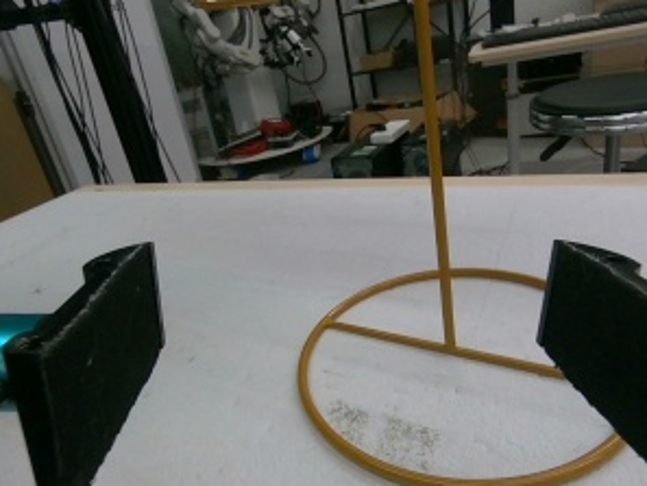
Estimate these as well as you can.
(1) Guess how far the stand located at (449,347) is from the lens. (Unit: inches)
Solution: 9.4
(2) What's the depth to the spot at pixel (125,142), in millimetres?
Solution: 1371
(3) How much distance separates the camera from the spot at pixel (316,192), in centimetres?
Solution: 50.2
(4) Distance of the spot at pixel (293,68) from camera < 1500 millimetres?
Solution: no
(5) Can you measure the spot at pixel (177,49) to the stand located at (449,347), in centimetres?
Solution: 306.3
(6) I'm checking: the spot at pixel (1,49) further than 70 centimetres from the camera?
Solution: yes
